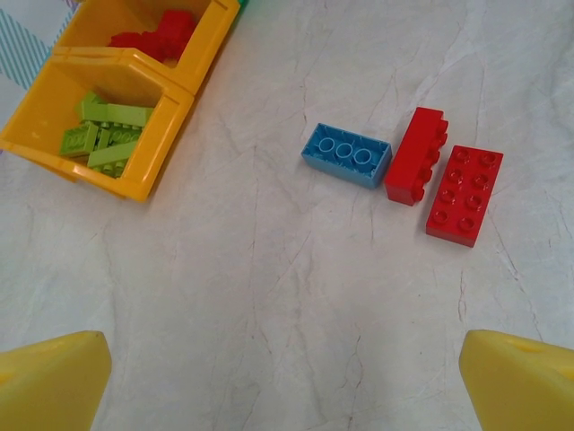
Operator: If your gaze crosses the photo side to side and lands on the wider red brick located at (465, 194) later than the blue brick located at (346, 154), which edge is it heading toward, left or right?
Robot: right
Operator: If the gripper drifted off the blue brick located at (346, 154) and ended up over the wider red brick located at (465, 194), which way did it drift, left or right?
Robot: right
